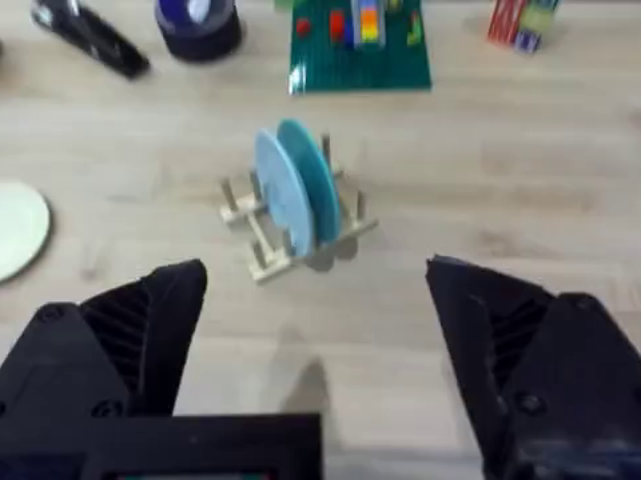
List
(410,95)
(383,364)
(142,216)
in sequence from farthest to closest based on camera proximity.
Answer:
(410,95) → (142,216) → (383,364)

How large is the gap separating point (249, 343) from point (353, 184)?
0.614ft

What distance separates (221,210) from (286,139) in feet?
0.386

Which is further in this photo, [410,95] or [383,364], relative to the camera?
[410,95]

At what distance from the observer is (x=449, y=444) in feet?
1.274

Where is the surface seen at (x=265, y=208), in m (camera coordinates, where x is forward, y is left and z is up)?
(0.475, 0.054, 0.031)

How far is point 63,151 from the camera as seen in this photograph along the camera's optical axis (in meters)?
0.526

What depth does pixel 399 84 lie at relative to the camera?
54.8 cm

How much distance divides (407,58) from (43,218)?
43.1cm

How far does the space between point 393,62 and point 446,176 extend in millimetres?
163

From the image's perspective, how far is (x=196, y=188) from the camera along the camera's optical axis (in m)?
0.498

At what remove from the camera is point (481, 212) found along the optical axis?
475mm

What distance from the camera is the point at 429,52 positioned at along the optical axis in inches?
22.49

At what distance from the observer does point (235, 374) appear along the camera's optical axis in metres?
0.417

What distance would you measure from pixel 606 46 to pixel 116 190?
22.52 inches

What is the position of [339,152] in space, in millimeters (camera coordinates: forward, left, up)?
(512, -20, 92)

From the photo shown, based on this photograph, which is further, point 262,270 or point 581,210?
point 581,210

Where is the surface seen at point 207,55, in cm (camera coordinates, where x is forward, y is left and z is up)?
(56.3, 13.1, 21.5)

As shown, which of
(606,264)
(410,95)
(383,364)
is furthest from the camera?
(410,95)

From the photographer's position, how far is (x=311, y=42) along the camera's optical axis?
0.580 meters

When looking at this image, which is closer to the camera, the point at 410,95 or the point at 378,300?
the point at 378,300

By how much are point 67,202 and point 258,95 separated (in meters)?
0.233

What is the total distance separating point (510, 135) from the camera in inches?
20.23
